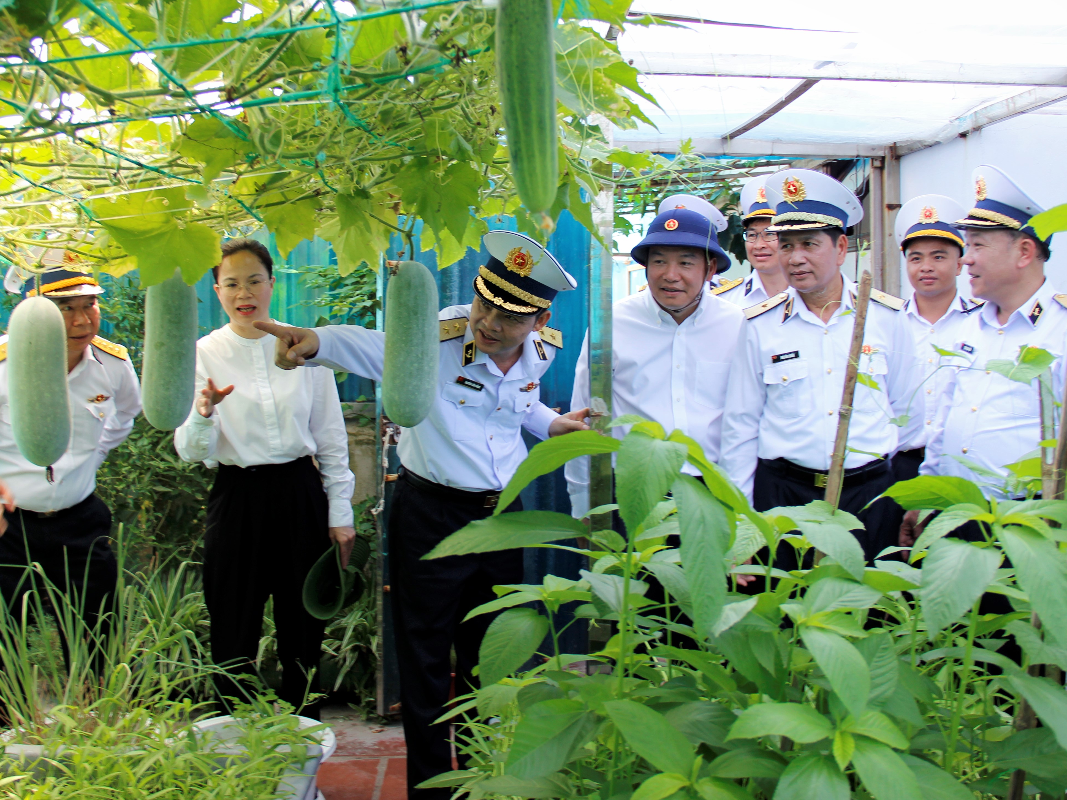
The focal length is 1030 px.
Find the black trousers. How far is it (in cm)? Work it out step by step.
Position in the image: (263, 571)
Opposite edges: (246, 696), (266, 465)
Apparent size = sqrt((266 - 246)**2 + (696 - 465)**2) = 232 px
Actual size ~ 81.2 cm
Depth = focal length * actual size / apparent size = 1030 * 81.2 / 232 = 360.5 cm
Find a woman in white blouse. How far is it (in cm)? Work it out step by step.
Position in the image: (265, 478)
Opposite edges: (247, 238), (286, 700)
Apparent size = sqrt((286 - 247)**2 + (700 - 238)**2) = 464 px
Actual size ~ 162.6 cm
Depth = focal length * actual size / apparent size = 1030 * 162.6 / 464 = 360.9 cm
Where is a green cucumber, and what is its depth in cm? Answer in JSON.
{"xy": [530, 89], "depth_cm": 126.8}
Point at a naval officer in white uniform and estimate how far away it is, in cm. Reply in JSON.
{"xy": [23, 489], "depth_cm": 338.6}
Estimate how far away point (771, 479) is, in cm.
359.4
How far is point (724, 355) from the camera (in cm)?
371.9
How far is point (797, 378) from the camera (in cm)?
365.0
